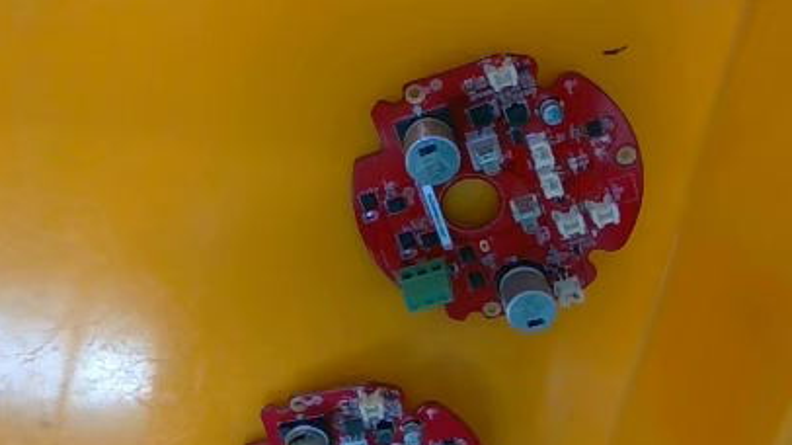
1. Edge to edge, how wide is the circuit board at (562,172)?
91 mm
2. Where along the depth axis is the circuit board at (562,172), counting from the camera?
240 mm
